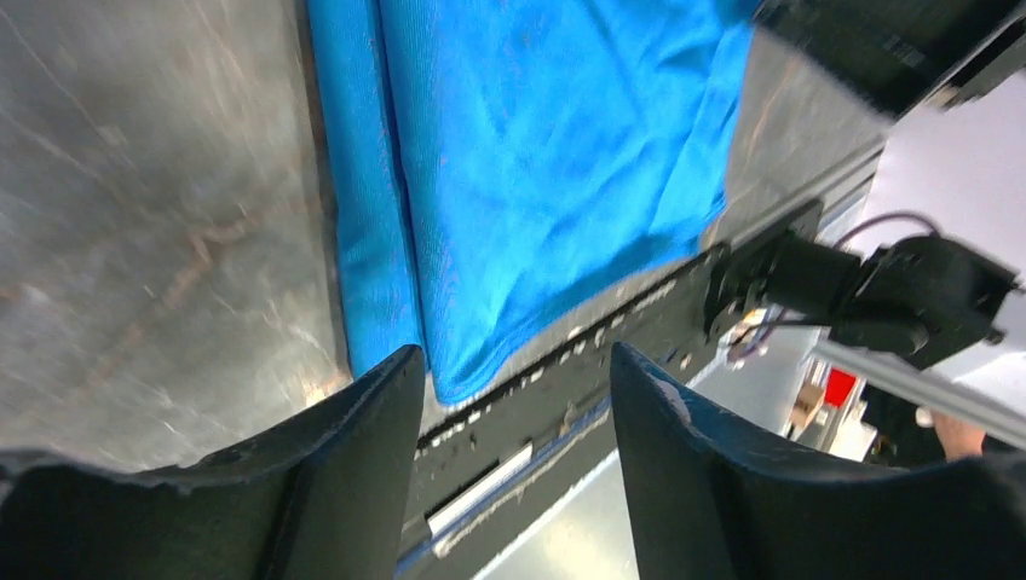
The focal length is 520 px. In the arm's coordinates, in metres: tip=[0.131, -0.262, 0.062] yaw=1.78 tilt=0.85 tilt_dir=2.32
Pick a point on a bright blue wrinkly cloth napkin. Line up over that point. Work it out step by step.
Bright blue wrinkly cloth napkin: pixel (560, 102)
Going straight down, the gripper lands at: (429, 306)
Gap right in the image ≈ 0.074 m
Gap up in the image ≈ 0.057 m
Image right, in the arm's axes = (cos(yaw), sin(yaw)) = (cos(1.78), sin(1.78)) = (-0.208, 0.978)
Image up, in the arm's axes = (-sin(yaw), cos(yaw)) = (-0.978, -0.208)
Move = gap right · image right + gap up · image up = 0.074 · (-0.208, 0.978) + 0.057 · (-0.978, -0.208) = (-0.071, 0.061) m
New position = tip + move = (0.131, -0.262) + (-0.071, 0.061) = (0.060, -0.201) m
Distance to move = √((-0.071)² + 0.061²) = 0.094 m
Lined up to begin with (within 0.02 m)? 0.094 ≥ 0.02, so no
